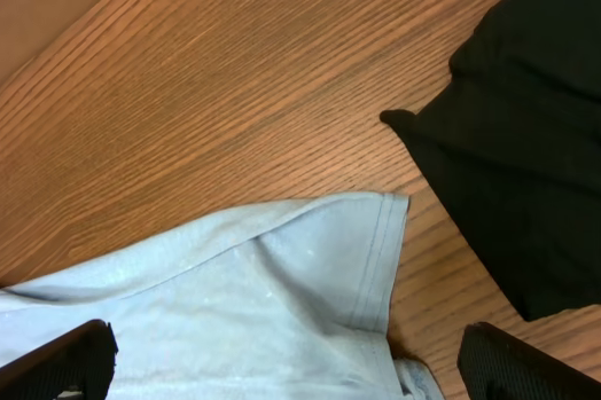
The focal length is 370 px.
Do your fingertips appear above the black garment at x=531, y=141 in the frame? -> no
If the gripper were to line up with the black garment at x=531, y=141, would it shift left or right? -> right
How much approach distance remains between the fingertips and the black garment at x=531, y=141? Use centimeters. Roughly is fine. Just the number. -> 13
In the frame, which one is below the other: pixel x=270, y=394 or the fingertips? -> pixel x=270, y=394
